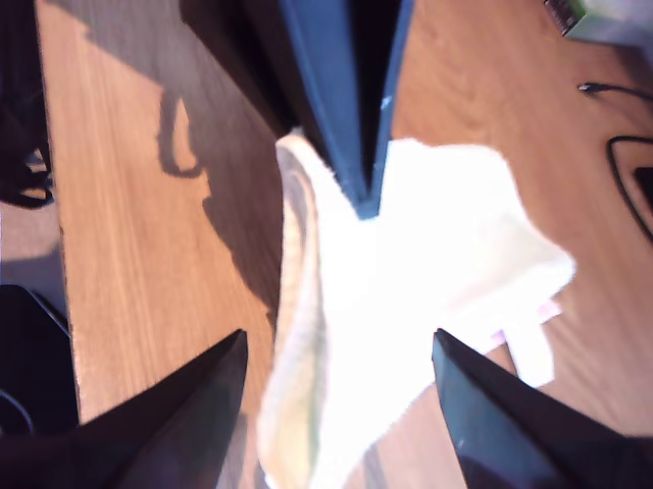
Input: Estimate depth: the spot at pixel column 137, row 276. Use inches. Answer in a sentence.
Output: The camera is separated from the spot at pixel column 137, row 276 by 8.0 in.
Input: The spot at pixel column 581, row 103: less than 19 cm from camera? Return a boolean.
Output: False
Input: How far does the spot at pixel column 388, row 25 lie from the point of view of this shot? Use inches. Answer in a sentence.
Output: In this image, the depth of the spot at pixel column 388, row 25 is roughly 4.6 in.
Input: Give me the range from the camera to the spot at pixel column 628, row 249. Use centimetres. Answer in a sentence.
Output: Measured from the camera, the spot at pixel column 628, row 249 is 36.3 cm away.
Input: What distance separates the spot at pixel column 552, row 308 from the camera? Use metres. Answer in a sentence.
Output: The range from the camera to the spot at pixel column 552, row 308 is 0.298 m.
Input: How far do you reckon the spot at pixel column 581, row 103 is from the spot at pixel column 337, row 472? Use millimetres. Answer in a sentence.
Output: The direct distance between the spot at pixel column 581, row 103 and the spot at pixel column 337, row 472 works out to 429 mm.
